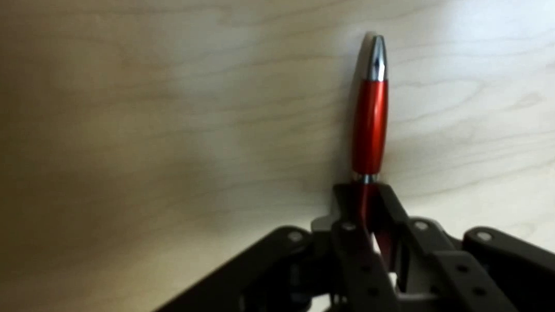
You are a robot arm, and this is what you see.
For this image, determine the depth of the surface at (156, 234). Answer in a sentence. Measured from the camera, the surface at (156, 234) is 17.3 cm away.
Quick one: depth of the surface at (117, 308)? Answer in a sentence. The estimated depth of the surface at (117, 308) from the camera is 18.9 cm.
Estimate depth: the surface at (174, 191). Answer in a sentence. In this image, the depth of the surface at (174, 191) is roughly 16.5 cm.
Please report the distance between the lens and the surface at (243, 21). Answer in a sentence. From the lens, the surface at (243, 21) is about 13.9 cm away.
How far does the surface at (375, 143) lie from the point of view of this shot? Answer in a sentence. The estimated depth of the surface at (375, 143) from the camera is 15.0 cm.
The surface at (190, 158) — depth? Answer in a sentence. The estimated depth of the surface at (190, 158) from the camera is 15.9 cm.
